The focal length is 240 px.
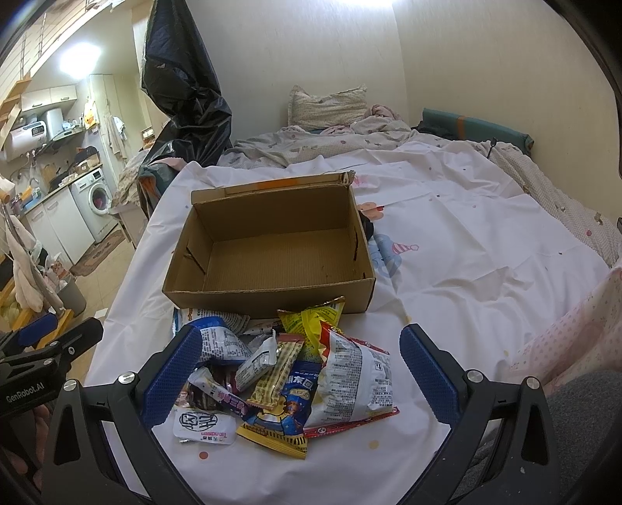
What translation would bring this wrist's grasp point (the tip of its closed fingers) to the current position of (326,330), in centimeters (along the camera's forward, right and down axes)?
(9.2, 2.3, 3.2)

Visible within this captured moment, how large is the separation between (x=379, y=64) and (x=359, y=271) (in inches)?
73.58

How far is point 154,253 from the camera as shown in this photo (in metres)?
0.504

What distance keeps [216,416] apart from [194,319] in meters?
0.125

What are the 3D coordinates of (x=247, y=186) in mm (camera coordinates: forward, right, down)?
(555, -131, -175)

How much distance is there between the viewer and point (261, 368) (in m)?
0.218

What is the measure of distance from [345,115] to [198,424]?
1.808 metres

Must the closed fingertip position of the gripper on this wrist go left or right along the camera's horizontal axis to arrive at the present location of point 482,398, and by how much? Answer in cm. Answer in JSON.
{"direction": "right", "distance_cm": 5.5}

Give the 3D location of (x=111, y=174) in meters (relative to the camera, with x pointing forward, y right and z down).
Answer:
(2.203, -2.433, -1.083)

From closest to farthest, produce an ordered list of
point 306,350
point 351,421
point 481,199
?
point 351,421, point 306,350, point 481,199

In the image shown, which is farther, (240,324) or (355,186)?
(355,186)

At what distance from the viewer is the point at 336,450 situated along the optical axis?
0.596 feet

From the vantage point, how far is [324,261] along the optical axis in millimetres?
409

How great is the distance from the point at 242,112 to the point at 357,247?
1.625m

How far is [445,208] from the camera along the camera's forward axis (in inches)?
17.93

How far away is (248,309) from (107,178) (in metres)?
3.224

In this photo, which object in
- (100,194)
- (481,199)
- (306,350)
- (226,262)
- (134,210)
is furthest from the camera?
(100,194)

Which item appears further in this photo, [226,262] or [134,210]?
[134,210]

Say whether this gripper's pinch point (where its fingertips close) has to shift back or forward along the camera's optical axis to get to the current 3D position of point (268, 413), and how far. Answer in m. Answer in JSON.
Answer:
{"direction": "forward", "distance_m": 0.065}

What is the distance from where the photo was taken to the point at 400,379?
0.237 meters

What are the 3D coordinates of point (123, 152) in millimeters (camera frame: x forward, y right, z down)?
(2328, -2393, -1433)

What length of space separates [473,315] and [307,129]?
1.598 m

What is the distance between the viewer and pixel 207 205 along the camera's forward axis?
0.396 meters

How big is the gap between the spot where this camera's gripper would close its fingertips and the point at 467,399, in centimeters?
9.3

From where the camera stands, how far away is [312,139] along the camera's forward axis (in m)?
1.108

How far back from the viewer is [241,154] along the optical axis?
1.096 metres

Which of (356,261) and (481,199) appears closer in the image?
(356,261)
